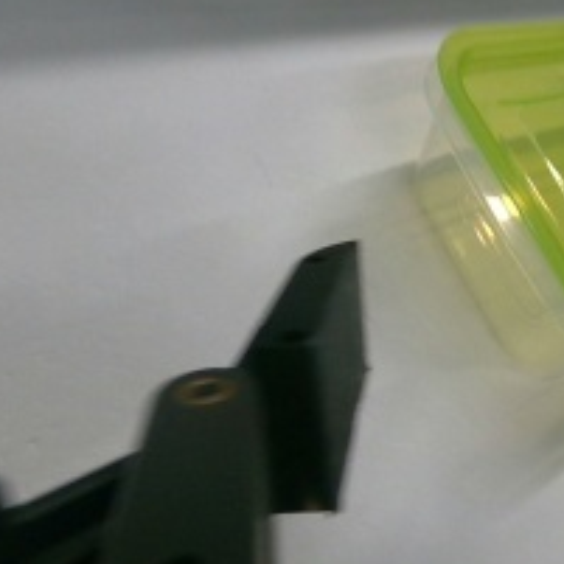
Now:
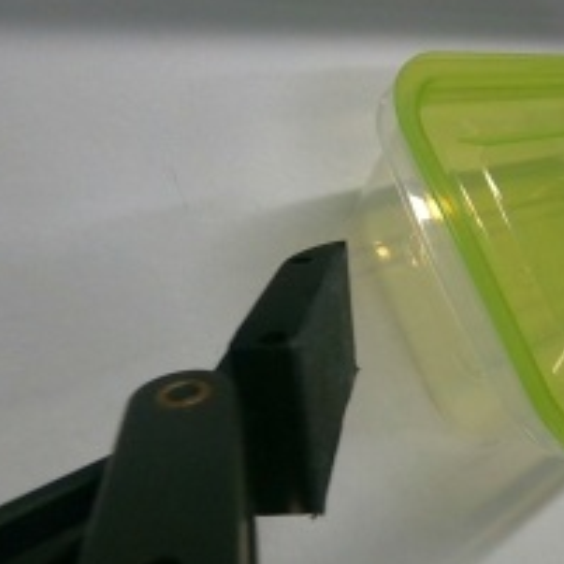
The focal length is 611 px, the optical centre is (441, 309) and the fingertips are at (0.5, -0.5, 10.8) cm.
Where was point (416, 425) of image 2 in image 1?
[484, 361]
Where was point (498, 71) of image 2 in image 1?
[529, 39]
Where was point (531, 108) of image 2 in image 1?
out of view
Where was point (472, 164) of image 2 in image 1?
[517, 128]
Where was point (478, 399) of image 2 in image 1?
[539, 339]
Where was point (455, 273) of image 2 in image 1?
[512, 227]
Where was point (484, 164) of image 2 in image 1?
[527, 127]
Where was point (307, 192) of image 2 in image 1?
[372, 166]
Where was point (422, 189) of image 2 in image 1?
[477, 156]
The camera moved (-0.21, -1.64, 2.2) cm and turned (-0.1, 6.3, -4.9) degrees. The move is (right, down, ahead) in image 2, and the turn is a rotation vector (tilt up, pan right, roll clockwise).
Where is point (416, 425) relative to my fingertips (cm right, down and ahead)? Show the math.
Same point in image 1: (484, 361)
Lens distortion: small
Corrected for the turn = (484, 361) rotated by (0.1, -6.3, 4.9) degrees = (412, 360)
Disparity in y = 360 − 425 = -65 px
Pixels from centre = 360 − 309 = 51 px
Depth = (focal length × move down − pixels from centre × move ahead) / disparity = (611 × (-1.64) − 51 × 2.2) / (-65) = (-1002.04 − 112.2) / (-65) = -1114.24 / (-65) = 17.1 cm
Right of the camera = (x − centre x) × depth / focal length = (416 − 441) × 17.1 / 611 = -0.7 cm
Down from the camera = (y − centre y) × depth / focal length = (425 − 309) × 17.1 / 611 = 3.2 cm
From the fingertips = (right, down, depth) − fingertips = (-0.7, 3.2, 17.1) − (0.5, -0.5, 10.8) = (-1.2, 3.7, 6.3) cm
If I closed now, would that point be between the fingertips? no
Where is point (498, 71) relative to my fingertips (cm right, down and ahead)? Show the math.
Same point in image 1: (529, 39)
Lens distortion: small
Corrected for the turn = (529, 39) rotated by (0.1, -6.3, 4.9) degrees = (484, 46)
Disparity in y = 46 − 71 = -25 px
Pixels from centre = 46 − 309 = -263 px
Depth = (focal length × move down − pixels from centre × move ahead) / disparity = (611 × (-1.64) − (-263) × 2.2) / (-25) = (-1002.04 − (-578.6)) / (-25) = -423.44 / (-25) = 16.9 cm
Right of the camera = (x − centre x) × depth / focal length = (498 − 441) × 16.9 / 611 = 1.6 cm
Down from the camera = (y − centre y) × depth / focal length = (71 − 309) × 16.9 / 611 = -6.6 cm
From the fingertips = (right, down, depth) − fingertips = (1.6, -6.6, 16.9) − (0.5, -0.5, 10.8) = (1.1, -6.1, 6.1) cm
If I closed now, would that point be between the fingertips? no
